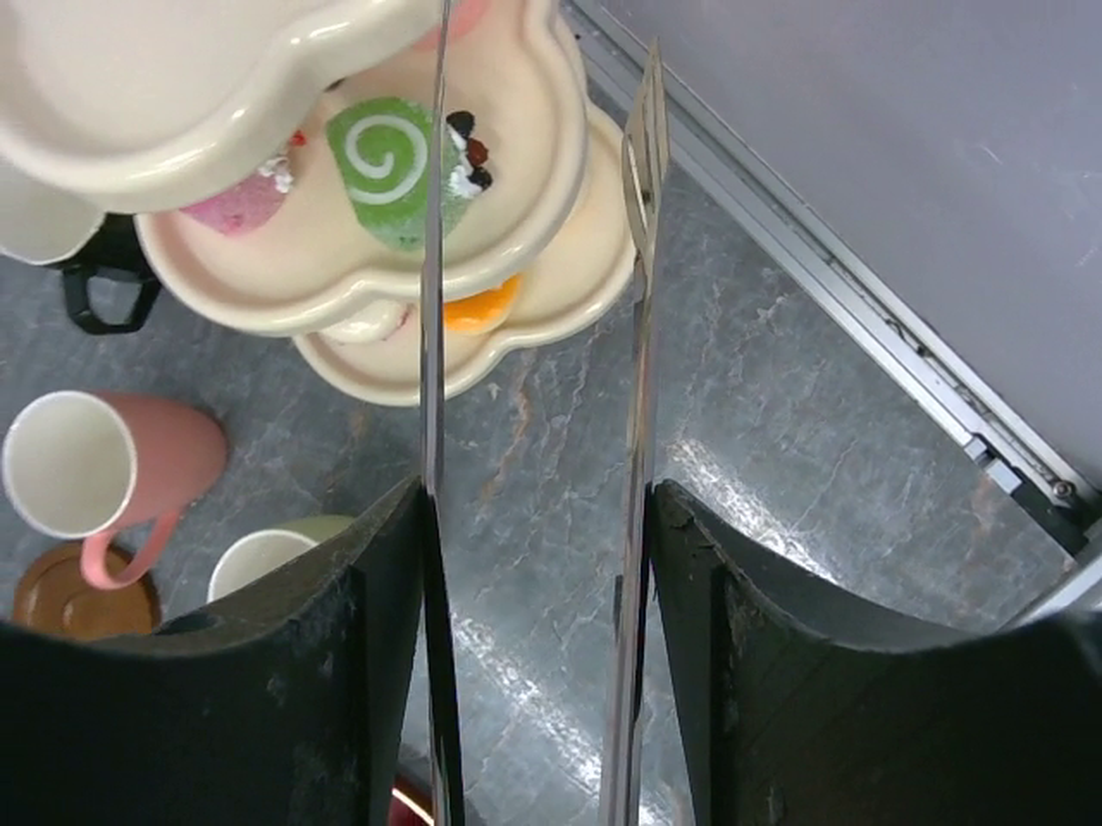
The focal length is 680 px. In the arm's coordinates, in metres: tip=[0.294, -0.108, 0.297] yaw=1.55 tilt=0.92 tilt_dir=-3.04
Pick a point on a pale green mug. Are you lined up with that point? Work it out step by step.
Pale green mug: at (262, 551)
Going straight down, the gripper lands at: (609, 455)
Error right in the picture ≈ -0.179 m
Error up in the picture ≈ -0.048 m
Picture right, in the arm's axes = (cos(yaw), sin(yaw)) = (cos(1.55), sin(1.55)) = (0.021, 1.000)
Picture up, in the arm's axes = (-sin(yaw), cos(yaw)) = (-1.000, 0.021)
Move = error right × picture right + error up × picture up = -0.179 × (0.021, 1.000) + (-0.048) × (-1.000, 0.021) = (0.044, -0.180) m
Target = tip + move = (0.294, -0.108) + (0.044, -0.180) = (0.338, -0.288) m
Distance to move = √(0.044² + (-0.180)²) = 0.185 m
Lined up (within 0.02 m)? 0.185 ≥ 0.02, so no
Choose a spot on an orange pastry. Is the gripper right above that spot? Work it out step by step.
Orange pastry: at (476, 314)
Going straight down, the gripper lands at: (609, 455)
Error right in the picture ≈ -0.077 m
Error up in the picture ≈ 0.086 m
Picture right, in the arm's axes = (cos(yaw), sin(yaw)) = (cos(1.55), sin(1.55)) = (0.021, 1.000)
Picture up, in the arm's axes = (-sin(yaw), cos(yaw)) = (-1.000, 0.021)
Move = error right × picture right + error up × picture up = -0.077 × (0.021, 1.000) + 0.086 × (-1.000, 0.021) = (-0.088, -0.075) m
Target = tip + move = (0.294, -0.108) + (-0.088, -0.075) = (0.206, -0.183) m
Distance to move = √((-0.088)² + (-0.075)²) = 0.116 m
Lined up (within 0.02 m)? 0.116 ≥ 0.02, so no
